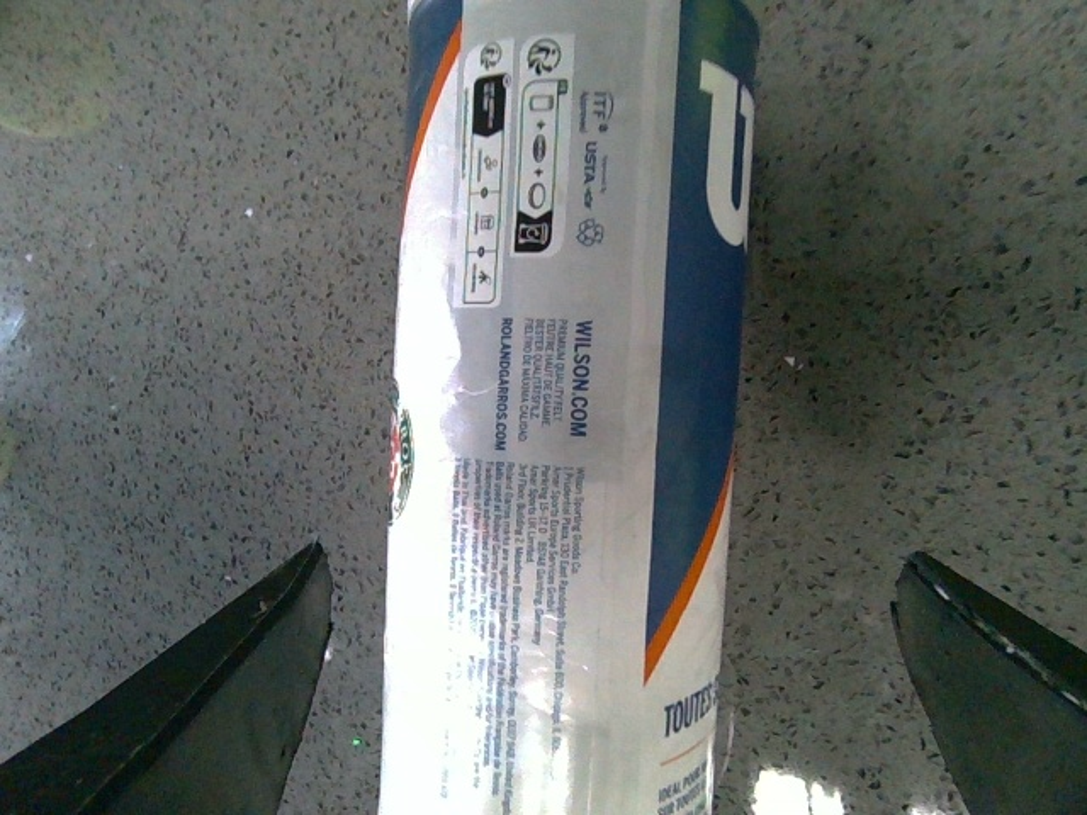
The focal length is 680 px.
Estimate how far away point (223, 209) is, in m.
0.23
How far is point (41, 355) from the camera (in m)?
0.27
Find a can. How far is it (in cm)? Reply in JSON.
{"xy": [574, 238], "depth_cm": 11.4}
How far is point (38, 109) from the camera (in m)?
0.26
